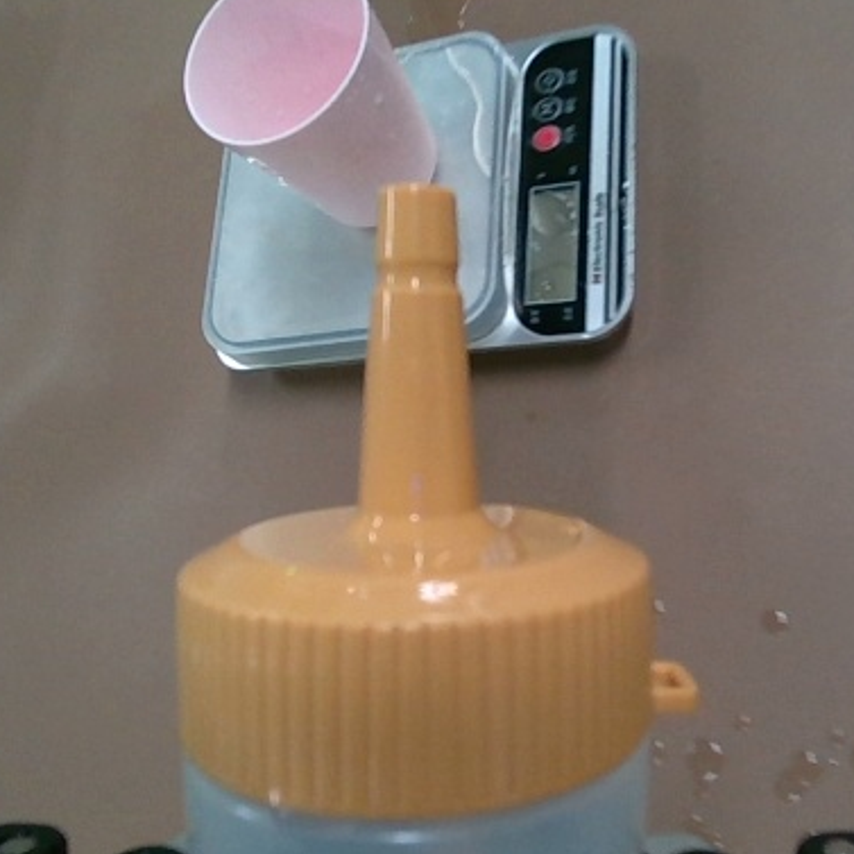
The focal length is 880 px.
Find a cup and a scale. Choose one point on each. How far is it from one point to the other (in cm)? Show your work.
Cup: pixel (297, 80), depth ≈ 34.5 cm
Scale: pixel (569, 218), depth ≈ 37.0 cm
Difference across the image ≈ 11.9 cm
Depth difference = 37.0 − 34.5 = 2.5 cm
Straight-line distance = √(difference across the image² + depth difference²) = √(11.9² + 2.5²) = 12.2 cm
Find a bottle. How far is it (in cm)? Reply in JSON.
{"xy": [411, 671], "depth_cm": 7.6}
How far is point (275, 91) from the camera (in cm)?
34.1
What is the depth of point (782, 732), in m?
0.318
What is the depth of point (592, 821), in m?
0.087
